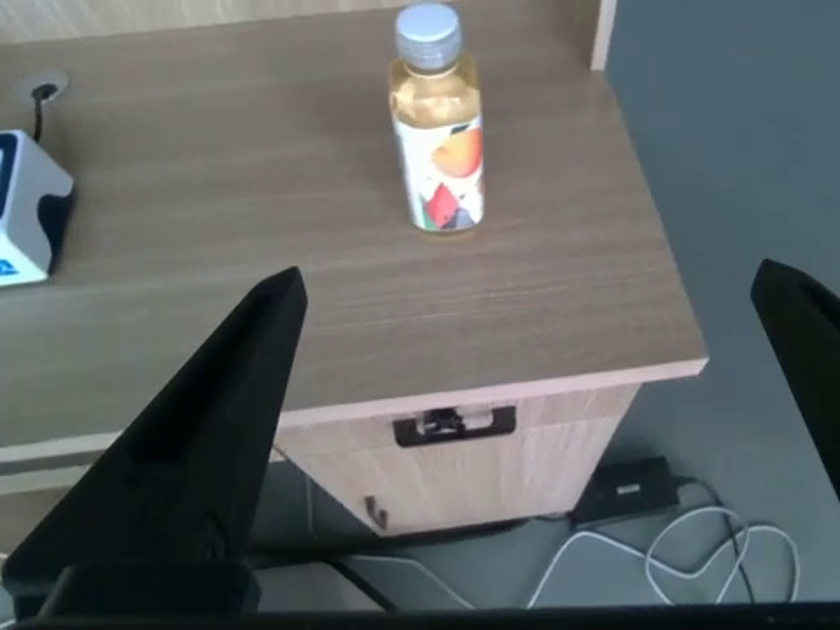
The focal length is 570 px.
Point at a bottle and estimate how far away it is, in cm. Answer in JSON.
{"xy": [434, 79], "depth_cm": 36.5}
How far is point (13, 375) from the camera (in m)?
0.426
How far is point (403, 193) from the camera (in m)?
0.519
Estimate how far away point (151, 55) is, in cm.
62.6
